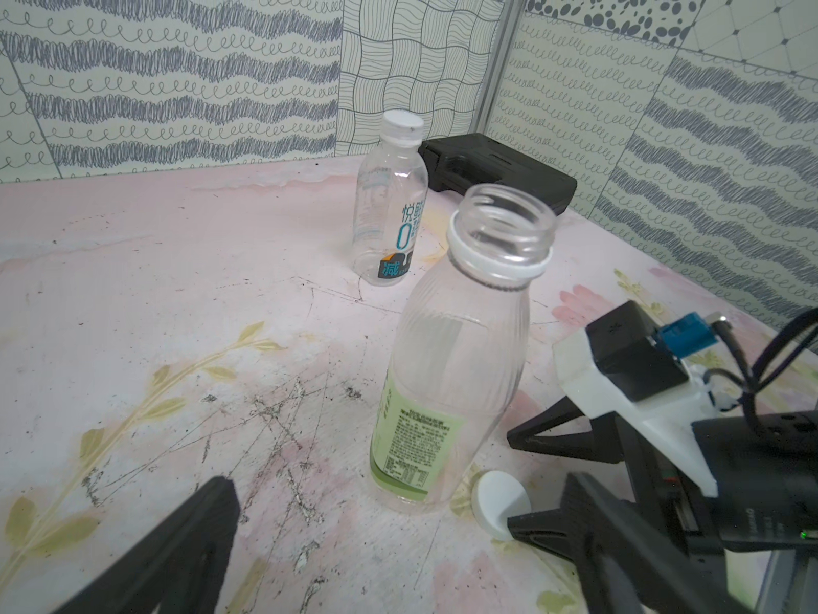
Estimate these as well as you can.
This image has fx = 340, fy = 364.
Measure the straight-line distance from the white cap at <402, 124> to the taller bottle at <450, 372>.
Best guess: 24.0 cm.
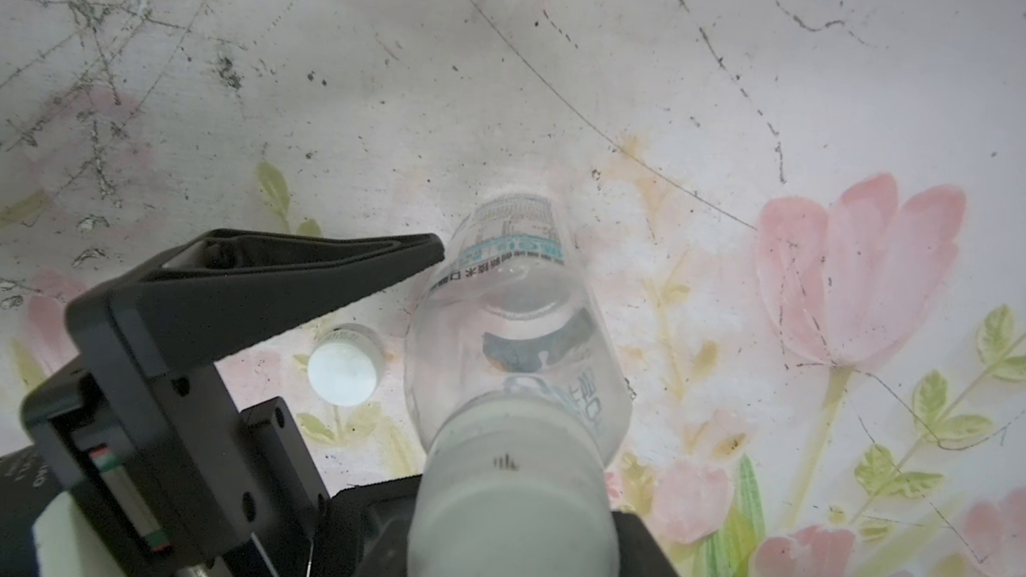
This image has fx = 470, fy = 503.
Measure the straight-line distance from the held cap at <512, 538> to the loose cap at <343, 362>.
Best guess: 19.9 cm.
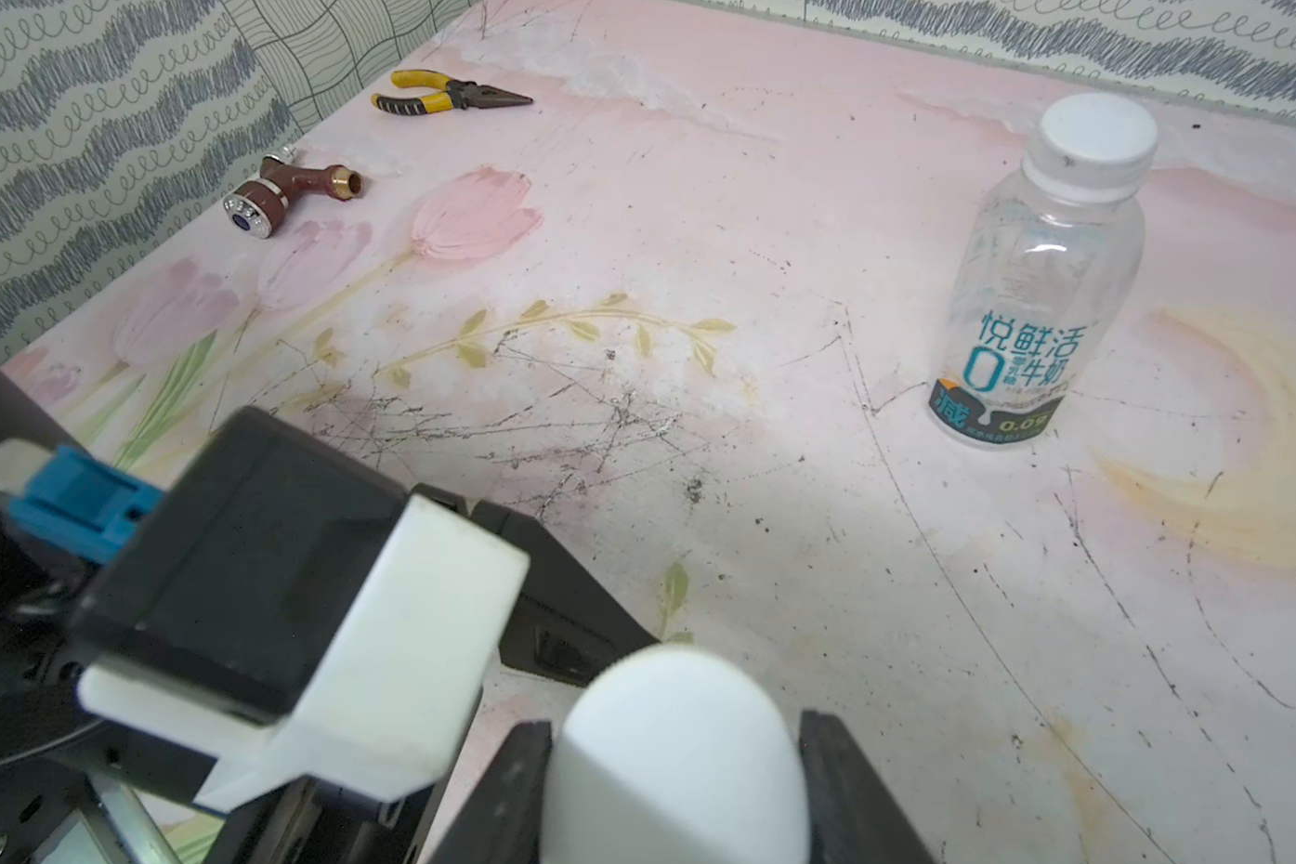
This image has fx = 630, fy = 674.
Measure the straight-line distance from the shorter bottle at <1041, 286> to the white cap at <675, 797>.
Best guess: 24.0 cm.
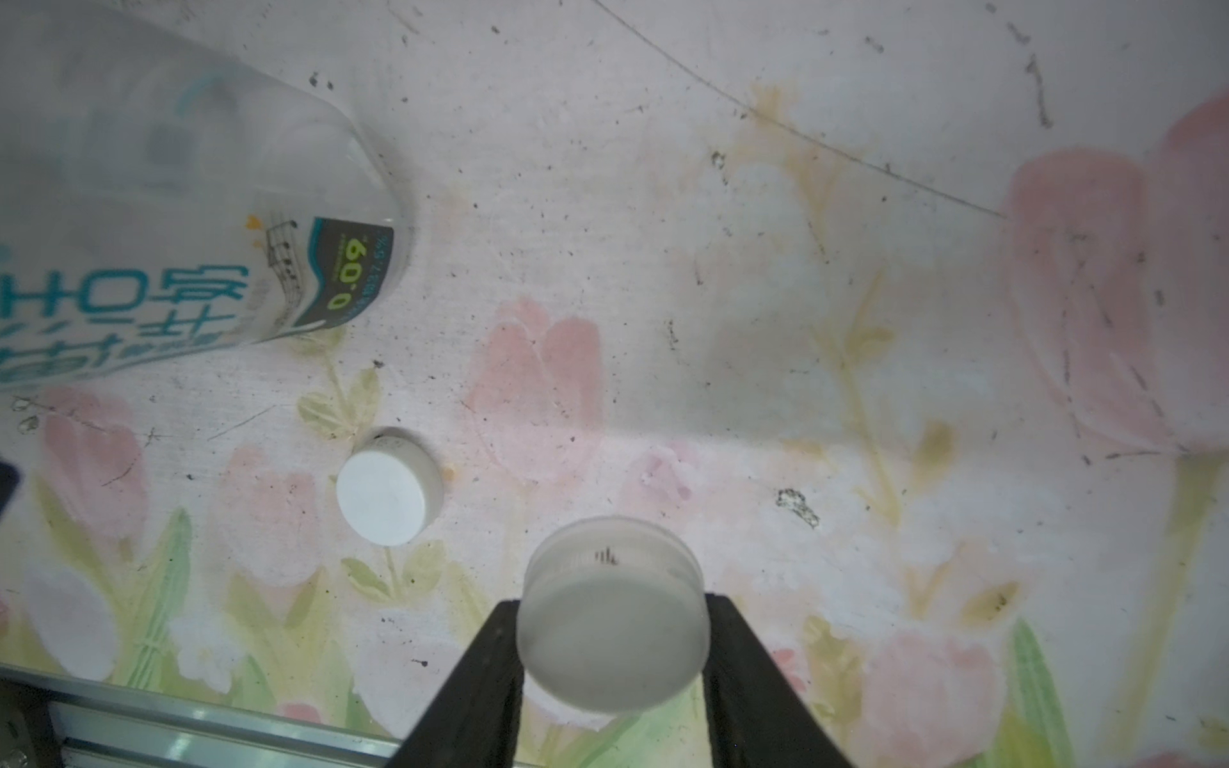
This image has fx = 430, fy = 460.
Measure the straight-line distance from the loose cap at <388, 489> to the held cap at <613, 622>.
Best guess: 12.3 cm.
